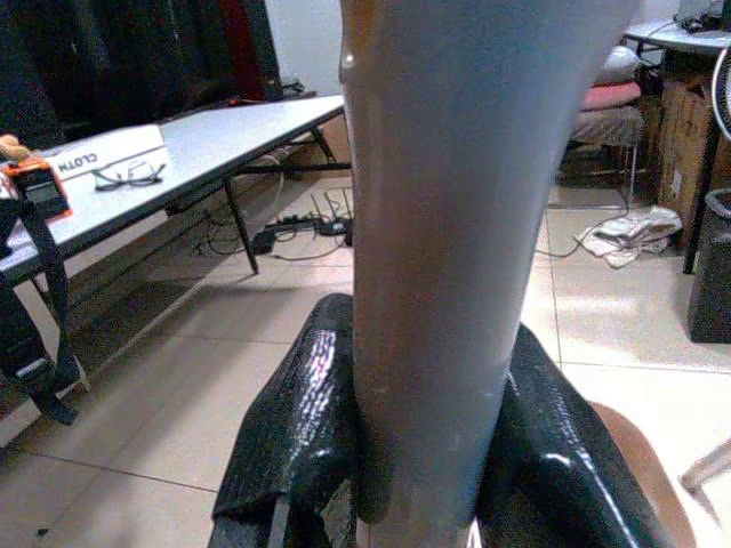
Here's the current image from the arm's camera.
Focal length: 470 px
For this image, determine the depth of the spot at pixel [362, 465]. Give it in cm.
Around 6.6cm.
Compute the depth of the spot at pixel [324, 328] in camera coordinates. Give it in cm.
Around 7.1cm.
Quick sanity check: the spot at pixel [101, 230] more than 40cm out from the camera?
Yes.
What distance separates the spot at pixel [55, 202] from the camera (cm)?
Around 68.3cm.
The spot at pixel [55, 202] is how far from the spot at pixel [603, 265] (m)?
Around 1.396m.
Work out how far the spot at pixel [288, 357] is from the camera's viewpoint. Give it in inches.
Around 2.8in.
